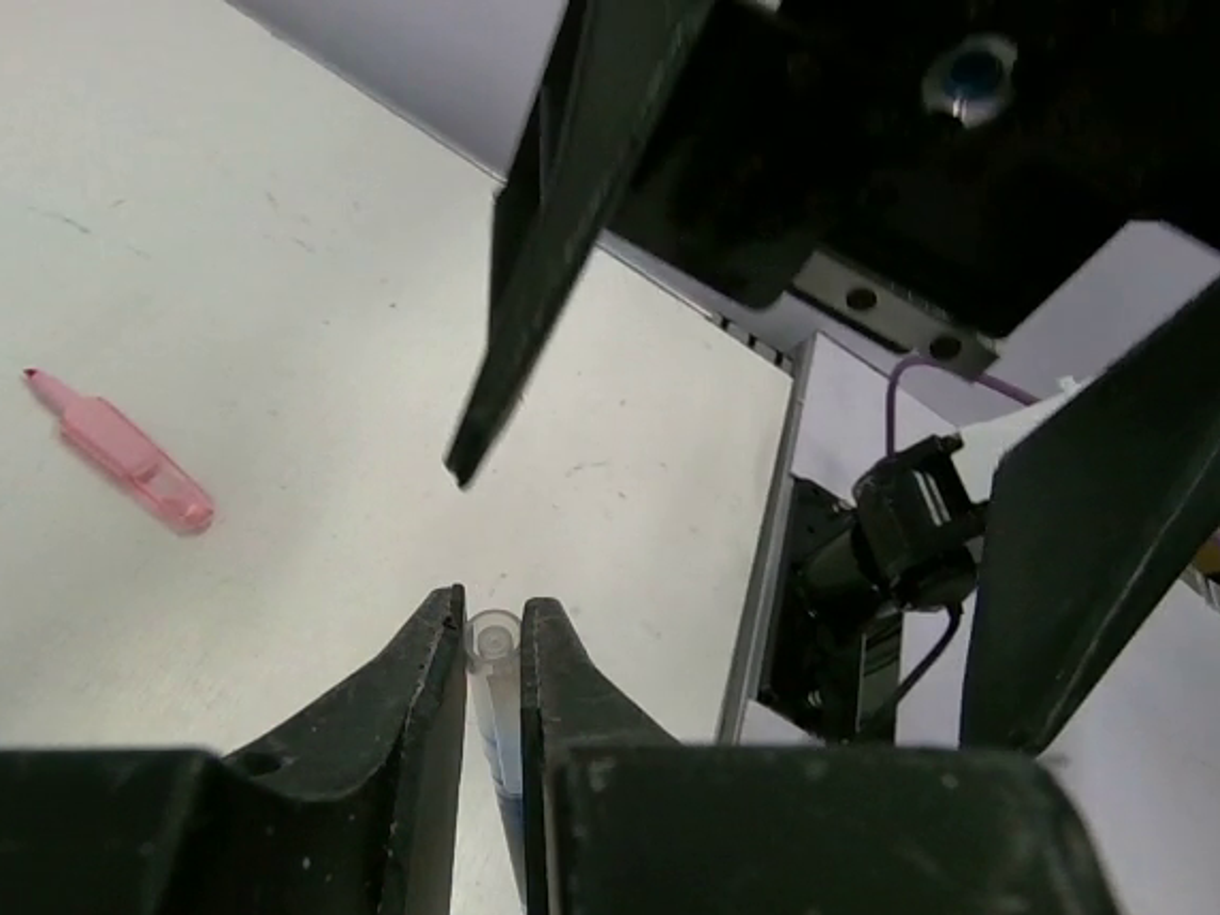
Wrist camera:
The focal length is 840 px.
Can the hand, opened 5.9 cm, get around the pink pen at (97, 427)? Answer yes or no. yes
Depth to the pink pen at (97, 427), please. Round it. 41 cm
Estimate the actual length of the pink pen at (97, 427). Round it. 12 cm
